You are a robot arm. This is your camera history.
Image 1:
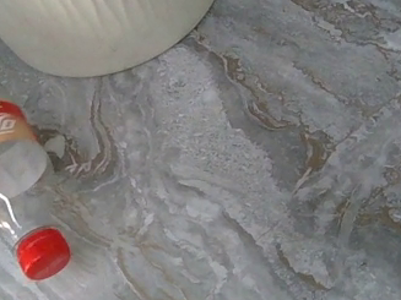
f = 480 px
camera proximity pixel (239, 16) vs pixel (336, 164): Pixel (336, 164).
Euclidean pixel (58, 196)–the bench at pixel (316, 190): 0.18m.
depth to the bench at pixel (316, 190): 0.32m.
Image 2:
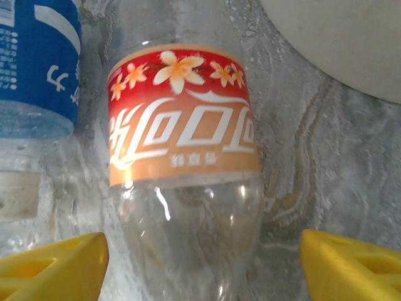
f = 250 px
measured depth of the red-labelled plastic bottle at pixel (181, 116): 0.08m.
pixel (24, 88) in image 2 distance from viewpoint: 0.10m.
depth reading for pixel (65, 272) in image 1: 0.32m.
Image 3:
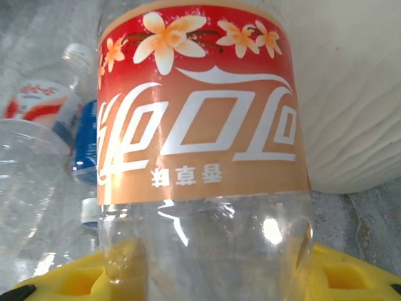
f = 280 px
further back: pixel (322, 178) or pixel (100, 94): Pixel (322, 178).
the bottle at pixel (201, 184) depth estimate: 0.06m.
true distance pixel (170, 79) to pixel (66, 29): 0.40m.
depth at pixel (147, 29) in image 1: 0.36m.
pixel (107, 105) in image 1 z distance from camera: 0.38m.
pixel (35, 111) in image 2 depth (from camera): 0.10m.
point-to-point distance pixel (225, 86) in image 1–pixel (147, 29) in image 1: 0.07m.
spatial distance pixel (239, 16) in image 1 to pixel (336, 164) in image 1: 0.16m.
